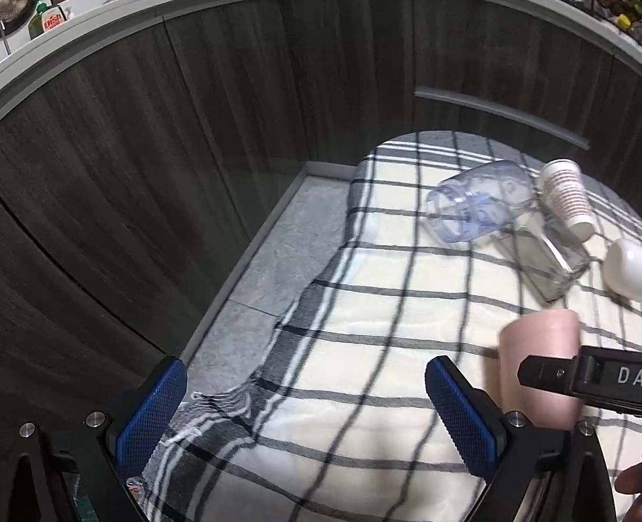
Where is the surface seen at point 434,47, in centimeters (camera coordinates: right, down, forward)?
(31.7, -58.7, 58.6)

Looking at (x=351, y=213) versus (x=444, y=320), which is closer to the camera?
(x=444, y=320)

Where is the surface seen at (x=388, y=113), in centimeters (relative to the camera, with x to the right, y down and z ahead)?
(21.7, -47.0, 81.9)

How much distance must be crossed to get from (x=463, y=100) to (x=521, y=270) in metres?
0.675

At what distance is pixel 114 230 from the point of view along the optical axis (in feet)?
1.327

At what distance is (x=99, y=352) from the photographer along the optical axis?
0.402 metres

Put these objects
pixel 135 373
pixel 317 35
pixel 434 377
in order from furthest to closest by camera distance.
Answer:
pixel 317 35 > pixel 135 373 > pixel 434 377

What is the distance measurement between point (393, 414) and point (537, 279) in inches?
7.76

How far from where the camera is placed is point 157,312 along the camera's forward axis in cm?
54.6

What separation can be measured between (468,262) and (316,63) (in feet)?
2.647

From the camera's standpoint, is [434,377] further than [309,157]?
No

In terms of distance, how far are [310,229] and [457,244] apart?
0.725 m

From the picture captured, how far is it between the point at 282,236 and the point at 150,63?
0.694 meters

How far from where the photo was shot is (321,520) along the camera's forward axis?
13.5 cm

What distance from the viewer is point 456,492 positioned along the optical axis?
14.1cm

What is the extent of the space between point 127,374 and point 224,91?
66.9 cm

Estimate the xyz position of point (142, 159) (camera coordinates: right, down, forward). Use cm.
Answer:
(-31.6, -18.7, 42.2)

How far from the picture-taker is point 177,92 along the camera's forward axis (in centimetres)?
44.3

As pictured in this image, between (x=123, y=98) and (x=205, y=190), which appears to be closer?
(x=123, y=98)

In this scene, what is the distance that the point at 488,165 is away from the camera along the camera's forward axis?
0.260 metres

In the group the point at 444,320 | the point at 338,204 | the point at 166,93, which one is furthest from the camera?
the point at 338,204

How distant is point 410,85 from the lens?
0.711 meters

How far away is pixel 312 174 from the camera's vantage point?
1143mm
